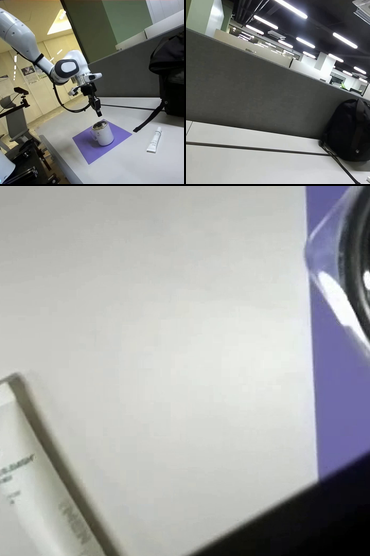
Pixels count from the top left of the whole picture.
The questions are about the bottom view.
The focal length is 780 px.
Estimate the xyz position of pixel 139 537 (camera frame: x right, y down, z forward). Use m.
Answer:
(-0.019, 0.078, 0.387)

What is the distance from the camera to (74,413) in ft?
1.23

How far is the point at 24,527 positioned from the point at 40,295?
11.9 cm

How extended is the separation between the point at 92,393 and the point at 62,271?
56 millimetres

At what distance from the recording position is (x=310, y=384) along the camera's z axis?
0.33 metres

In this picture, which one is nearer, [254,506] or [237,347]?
[237,347]

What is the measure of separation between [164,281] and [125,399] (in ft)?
0.19

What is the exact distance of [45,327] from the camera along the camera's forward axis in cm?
36.6

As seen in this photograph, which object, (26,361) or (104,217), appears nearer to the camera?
(104,217)

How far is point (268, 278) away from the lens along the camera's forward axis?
31.8 cm

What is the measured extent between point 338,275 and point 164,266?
0.450 ft

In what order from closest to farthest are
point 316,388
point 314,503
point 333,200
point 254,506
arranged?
point 314,503
point 333,200
point 316,388
point 254,506

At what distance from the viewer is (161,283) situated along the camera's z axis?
1.107ft

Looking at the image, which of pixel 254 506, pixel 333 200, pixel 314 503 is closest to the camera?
pixel 314 503

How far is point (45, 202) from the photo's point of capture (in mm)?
345

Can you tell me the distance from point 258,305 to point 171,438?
77 mm

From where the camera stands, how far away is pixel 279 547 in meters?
0.10

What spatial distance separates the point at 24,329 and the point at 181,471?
94 millimetres

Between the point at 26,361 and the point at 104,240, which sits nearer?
the point at 104,240

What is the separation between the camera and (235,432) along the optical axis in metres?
0.35

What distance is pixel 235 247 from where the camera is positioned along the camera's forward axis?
0.32 meters

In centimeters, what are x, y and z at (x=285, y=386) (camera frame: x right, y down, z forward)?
(4.2, 0.7, 33.2)

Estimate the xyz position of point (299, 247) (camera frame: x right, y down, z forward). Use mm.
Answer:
(45, -50, 309)
